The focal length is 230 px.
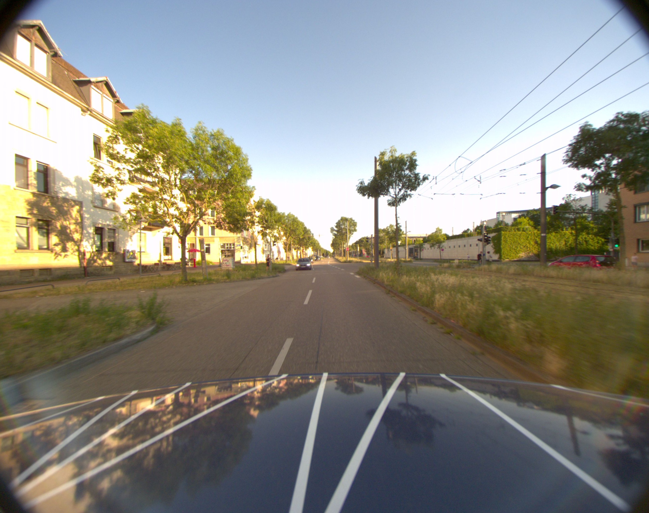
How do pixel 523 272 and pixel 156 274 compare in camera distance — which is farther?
pixel 156 274

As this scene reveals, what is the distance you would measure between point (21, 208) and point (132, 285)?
7.24 metres

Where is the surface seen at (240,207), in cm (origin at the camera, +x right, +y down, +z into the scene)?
(-461, -279, 1235)

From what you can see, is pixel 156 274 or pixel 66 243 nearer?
pixel 66 243

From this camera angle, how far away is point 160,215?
45.7 ft

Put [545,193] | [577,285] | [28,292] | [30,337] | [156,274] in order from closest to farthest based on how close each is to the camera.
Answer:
[30,337] < [577,285] < [28,292] < [545,193] < [156,274]

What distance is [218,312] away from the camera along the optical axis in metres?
7.23

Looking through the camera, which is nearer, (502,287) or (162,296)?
(502,287)

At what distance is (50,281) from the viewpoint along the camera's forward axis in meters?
13.7

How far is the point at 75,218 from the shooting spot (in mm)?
15024

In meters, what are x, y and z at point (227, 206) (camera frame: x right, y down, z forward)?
(-5.62, -2.98, 12.99)

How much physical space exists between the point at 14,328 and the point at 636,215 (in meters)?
45.8

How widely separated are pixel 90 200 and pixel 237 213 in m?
12.2

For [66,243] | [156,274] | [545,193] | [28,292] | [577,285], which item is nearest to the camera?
[577,285]

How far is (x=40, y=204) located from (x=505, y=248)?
196 feet

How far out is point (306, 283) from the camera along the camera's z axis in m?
13.6

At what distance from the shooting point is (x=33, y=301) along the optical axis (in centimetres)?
871

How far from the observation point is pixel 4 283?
11753 millimetres

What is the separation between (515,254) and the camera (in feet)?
144

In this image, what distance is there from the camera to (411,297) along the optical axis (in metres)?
7.31

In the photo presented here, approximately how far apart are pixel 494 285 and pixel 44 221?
22.7m

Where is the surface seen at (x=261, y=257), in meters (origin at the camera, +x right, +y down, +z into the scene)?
(-15.52, -0.31, 54.90)

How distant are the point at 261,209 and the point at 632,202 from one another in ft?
136
